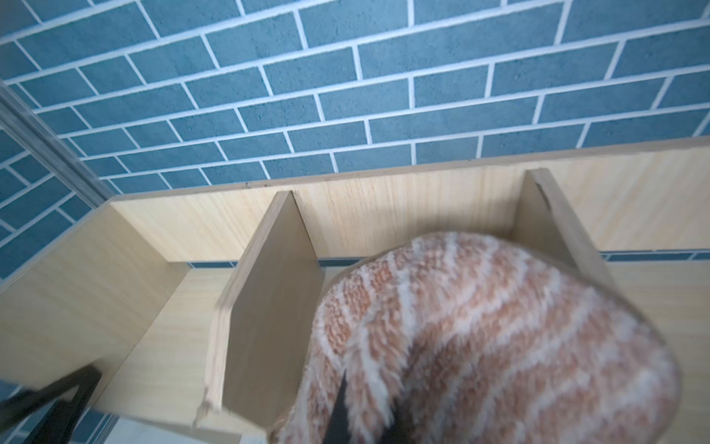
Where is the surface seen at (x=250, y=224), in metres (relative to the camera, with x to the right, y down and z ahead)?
(-0.093, -0.002, 0.221)

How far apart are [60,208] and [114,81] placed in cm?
23.3

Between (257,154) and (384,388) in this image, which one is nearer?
(384,388)

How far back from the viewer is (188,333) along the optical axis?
25.2cm

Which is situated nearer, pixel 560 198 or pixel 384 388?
pixel 384 388

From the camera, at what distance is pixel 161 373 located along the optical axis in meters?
0.230

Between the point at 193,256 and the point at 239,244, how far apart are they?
70 millimetres

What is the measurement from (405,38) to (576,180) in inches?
9.25

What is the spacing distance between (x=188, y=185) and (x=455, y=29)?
50.7cm

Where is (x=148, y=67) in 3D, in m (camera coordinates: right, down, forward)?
(-0.291, -0.210, 0.350)

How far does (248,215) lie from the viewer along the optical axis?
0.216 meters

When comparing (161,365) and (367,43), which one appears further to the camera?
(367,43)

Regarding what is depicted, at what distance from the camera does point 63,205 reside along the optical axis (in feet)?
1.412

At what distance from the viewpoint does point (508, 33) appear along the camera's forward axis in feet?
0.890

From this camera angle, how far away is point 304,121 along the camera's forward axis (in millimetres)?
376

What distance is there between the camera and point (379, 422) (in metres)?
0.062

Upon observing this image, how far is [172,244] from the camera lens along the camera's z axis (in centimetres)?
25.7
